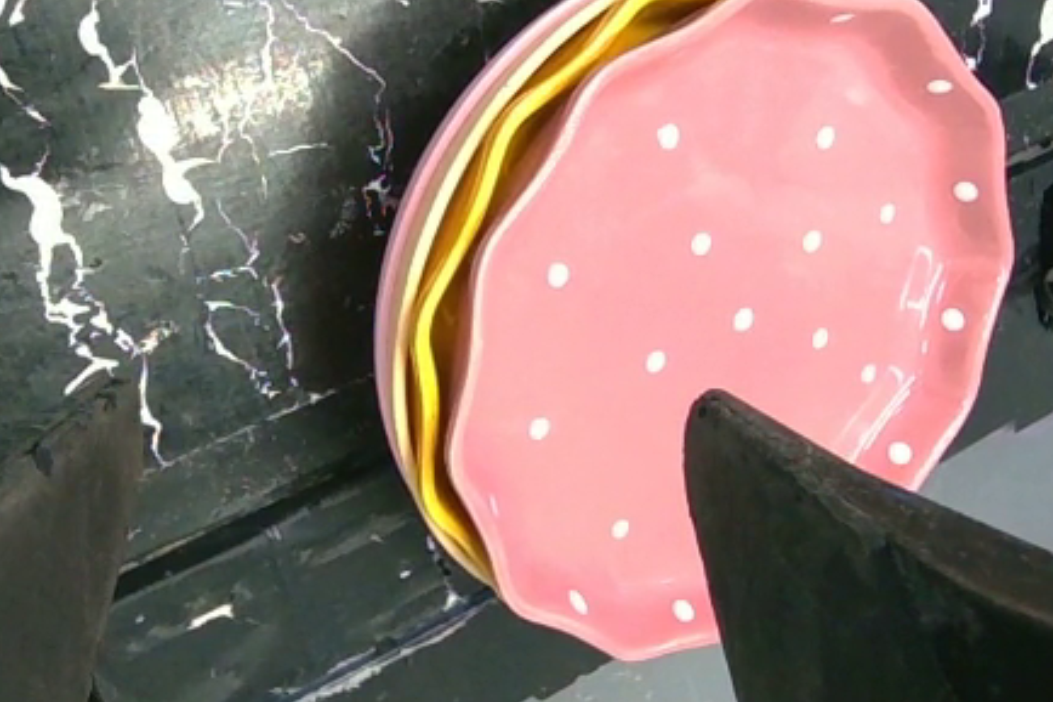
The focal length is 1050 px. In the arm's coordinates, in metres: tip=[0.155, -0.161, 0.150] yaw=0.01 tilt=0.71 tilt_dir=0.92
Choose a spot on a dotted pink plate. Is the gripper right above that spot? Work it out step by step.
Dotted pink plate: at (748, 244)
Where the gripper would land: (160, 189)
Error right in the picture ≈ 0.150 m
Error up in the picture ≈ -0.021 m
Picture right, in the arm's axes = (cos(yaw), sin(yaw)) = (cos(0.01), sin(0.01)) = (1.000, 0.010)
Picture up, in the arm's axes = (-sin(yaw), cos(yaw)) = (-0.010, 1.000)
Move = error right × picture right + error up × picture up = 0.150 × (1.000, 0.010) + (-0.021) × (-0.010, 1.000) = (0.150, -0.019) m
Goal = tip + move = (0.155, -0.161) + (0.150, -0.019) = (0.305, -0.180) m
Distance to move = √(0.150² + (-0.019)²) = 0.151 m
Lined up (within 0.02 m)? 0.151 ≥ 0.02, so no
